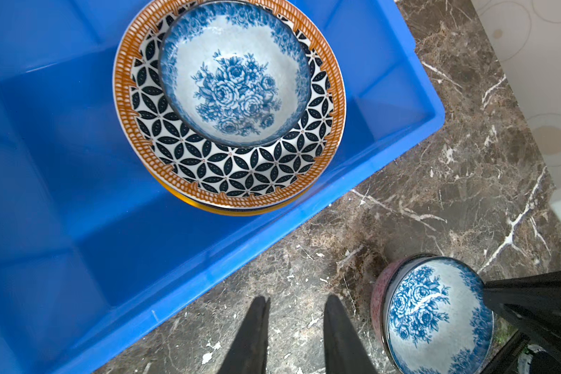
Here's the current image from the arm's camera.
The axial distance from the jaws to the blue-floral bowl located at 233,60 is 18.8 centimeters.
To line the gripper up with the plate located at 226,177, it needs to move 6.1 centimeters left.
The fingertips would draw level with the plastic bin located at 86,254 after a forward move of 9.9 centimeters.
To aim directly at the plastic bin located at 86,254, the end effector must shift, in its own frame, down.
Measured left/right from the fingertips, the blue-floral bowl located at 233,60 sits 5.6 centimeters left.
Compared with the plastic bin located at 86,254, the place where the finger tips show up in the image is lower.
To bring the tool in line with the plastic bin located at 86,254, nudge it left.
